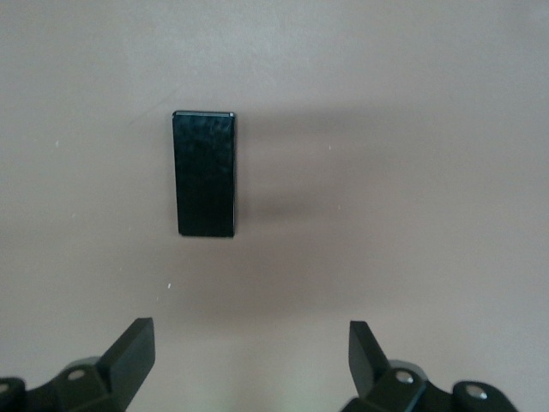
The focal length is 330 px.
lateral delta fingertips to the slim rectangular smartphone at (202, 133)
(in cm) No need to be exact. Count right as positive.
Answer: -7
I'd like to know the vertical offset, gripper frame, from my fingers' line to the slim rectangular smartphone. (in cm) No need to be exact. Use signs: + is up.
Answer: +12
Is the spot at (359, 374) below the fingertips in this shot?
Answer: yes
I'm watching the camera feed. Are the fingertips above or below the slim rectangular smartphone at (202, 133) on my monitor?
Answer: below
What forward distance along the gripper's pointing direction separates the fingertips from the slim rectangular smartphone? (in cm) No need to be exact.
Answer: 23
